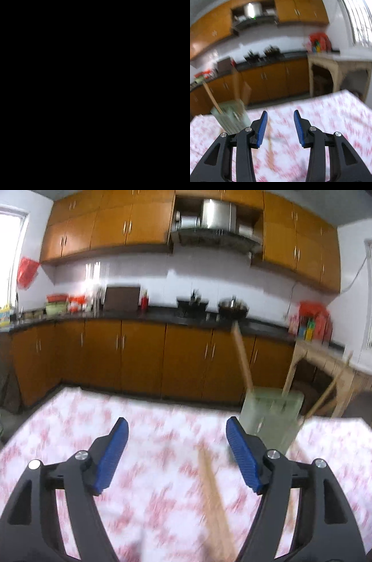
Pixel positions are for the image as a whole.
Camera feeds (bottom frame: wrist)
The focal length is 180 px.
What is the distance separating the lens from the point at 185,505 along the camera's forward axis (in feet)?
0.736

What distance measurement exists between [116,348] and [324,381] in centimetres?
201.8

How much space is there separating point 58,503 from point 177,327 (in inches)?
53.29

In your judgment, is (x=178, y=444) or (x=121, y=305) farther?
(x=121, y=305)

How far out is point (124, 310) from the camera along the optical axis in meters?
1.707

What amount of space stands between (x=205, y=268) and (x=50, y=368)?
6.361ft

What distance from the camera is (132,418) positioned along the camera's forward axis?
40.9cm

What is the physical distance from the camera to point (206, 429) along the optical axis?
411 mm

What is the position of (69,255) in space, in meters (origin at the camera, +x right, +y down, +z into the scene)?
(-1.274, -1.352, 1.285)

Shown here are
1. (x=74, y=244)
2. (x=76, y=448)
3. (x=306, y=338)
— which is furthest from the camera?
(x=306, y=338)

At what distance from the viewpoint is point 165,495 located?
23.7 cm

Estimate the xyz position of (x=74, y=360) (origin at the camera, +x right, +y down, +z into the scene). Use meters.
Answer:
(-1.104, -0.163, 1.491)

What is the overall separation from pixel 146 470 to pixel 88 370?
1552 mm

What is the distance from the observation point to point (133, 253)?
1.544 m

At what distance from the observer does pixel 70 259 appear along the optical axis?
1.445m

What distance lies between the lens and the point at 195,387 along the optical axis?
5.227ft

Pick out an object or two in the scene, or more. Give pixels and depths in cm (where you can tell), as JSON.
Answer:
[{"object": "thinner stick", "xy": [327, 390]}, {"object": "wooden utensil handle", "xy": [242, 358]}, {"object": "floral tablecloth", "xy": [150, 476], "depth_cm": 26.9}, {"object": "pale green utensil holder", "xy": [271, 414], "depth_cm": 25.6}, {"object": "wooden side table", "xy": [335, 373]}]

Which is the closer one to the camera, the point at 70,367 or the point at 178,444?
the point at 178,444
